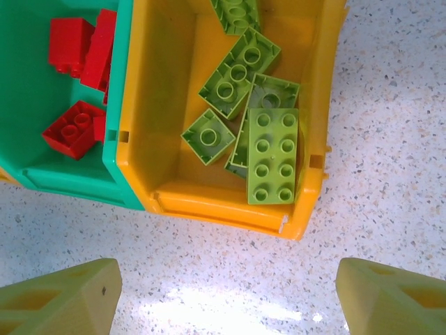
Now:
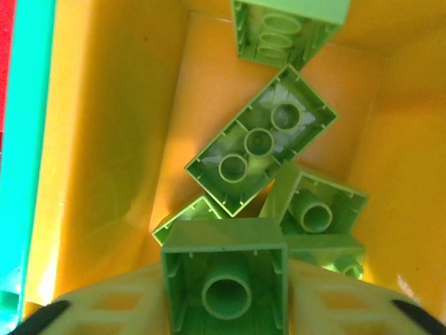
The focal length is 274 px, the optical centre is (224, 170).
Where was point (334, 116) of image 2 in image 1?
[279, 49]
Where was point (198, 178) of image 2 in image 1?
[205, 98]
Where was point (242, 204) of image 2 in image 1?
[232, 109]
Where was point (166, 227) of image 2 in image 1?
[188, 134]
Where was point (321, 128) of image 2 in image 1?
[272, 57]
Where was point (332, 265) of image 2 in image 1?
[276, 120]
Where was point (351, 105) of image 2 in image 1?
[296, 50]
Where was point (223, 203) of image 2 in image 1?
[220, 111]
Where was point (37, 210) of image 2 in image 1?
[123, 86]
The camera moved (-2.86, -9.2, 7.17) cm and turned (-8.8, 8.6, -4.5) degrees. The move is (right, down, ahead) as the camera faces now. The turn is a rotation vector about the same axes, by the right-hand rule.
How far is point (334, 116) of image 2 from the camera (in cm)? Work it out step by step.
Match in image 1: (279, 49)
Lens distortion: small
With the camera's turn undone = (279, 49) rotated by (8.8, -8.6, 4.5) degrees = (251, 2)
Disparity in y = 2 - 116 = -114 px
Pixels from centre = 2 - 170 = -168 px
Depth = (focal length * move down - pixels from centre * move ahead) / disparity = (274 * (-9.2) - (-168) * 7.17) / (-114) = (-2520.8 - (-1204.56)) / (-114) = -1316.24 / (-114) = 11.5 cm
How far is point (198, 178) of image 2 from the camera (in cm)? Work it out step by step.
Match in image 1: (205, 98)
Lens distortion: small
With the camera's turn undone = (205, 98) rotated by (8.8, -8.6, 4.5) degrees = (169, 45)
Disparity in y = 45 - 178 = -133 px
Pixels from centre = 45 - 170 = -125 px
Depth = (focal length * move down - pixels from centre * move ahead) / disparity = (274 * (-9.2) - (-125) * 7.17) / (-133) = (-2520.8 - (-896.25)) / (-133) = -1624.55 / (-133) = 12.2 cm
